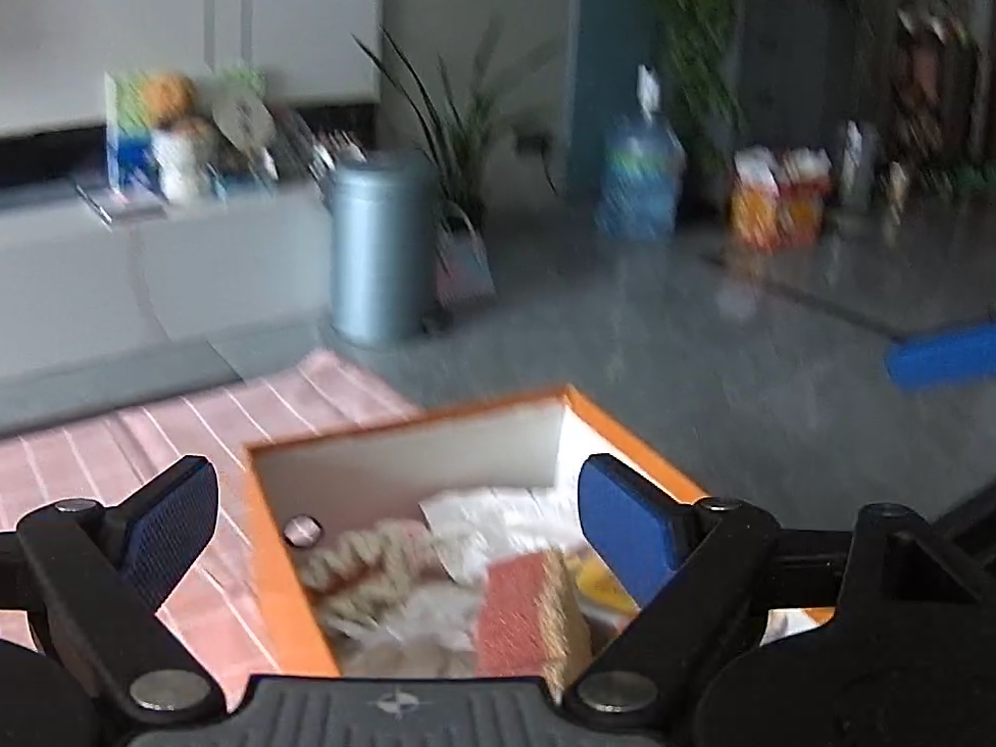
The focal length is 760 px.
Tell me if the grey bin at pixel (384,198) would slide into a 15 cm opening without touching the sides. Answer yes or no. Answer: No
Along its longest axis, how long is the grey bin at pixel (384,198) in centimeters? Roughly is fine. Answer: 43
Tell me the distance from the camera to the grey bin at pixel (384,198). Report lengths in centimeters. Roughly is fine. Answer: 164
Kindly provide the distance between the grey bin at pixel (384,198) and the box at pixel (350,479). Report lengths in centimeters. Roughly is fine. Answer: 125
